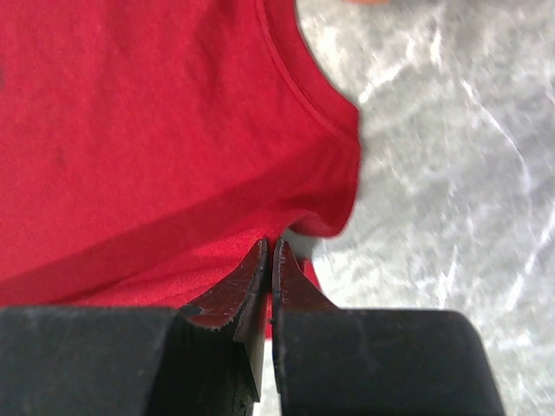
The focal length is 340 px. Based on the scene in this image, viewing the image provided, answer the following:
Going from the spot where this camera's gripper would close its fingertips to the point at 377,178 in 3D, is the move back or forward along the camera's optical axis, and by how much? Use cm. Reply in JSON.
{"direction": "forward", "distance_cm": 9.1}

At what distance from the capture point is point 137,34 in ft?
0.826

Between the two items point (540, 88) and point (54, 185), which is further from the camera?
point (54, 185)

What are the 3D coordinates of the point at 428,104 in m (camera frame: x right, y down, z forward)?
(0.096, -0.068, 0.225)

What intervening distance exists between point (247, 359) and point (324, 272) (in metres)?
0.195

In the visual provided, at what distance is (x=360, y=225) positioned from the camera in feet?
0.815

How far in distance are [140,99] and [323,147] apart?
145 mm

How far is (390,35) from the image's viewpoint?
22.2cm

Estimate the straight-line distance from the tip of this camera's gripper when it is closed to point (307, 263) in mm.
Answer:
117

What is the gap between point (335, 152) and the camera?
0.789ft

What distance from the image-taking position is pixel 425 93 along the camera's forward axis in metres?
0.224

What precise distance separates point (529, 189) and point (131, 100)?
29.2 centimetres

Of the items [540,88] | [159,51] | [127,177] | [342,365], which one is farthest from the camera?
[127,177]

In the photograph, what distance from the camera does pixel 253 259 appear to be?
0.119 meters

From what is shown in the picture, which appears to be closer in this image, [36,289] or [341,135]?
[341,135]

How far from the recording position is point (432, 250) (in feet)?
0.792

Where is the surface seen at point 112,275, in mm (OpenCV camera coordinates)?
(-151, 60, 296)

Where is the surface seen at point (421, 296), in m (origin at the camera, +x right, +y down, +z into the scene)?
(0.100, 0.067, 0.249)

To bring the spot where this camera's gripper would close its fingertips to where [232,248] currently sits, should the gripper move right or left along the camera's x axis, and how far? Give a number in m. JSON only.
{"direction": "left", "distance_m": 0.035}

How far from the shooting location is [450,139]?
22.6 cm

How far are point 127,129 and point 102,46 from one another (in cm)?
6.5

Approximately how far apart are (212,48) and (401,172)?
160 millimetres

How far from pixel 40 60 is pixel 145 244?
0.561 ft

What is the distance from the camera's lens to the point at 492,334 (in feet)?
0.799

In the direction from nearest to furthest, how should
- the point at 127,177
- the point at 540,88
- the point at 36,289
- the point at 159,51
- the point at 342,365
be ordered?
the point at 342,365 < the point at 540,88 < the point at 159,51 < the point at 127,177 < the point at 36,289

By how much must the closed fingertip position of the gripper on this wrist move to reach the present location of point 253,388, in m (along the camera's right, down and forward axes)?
(-0.003, 0.028, -0.063)
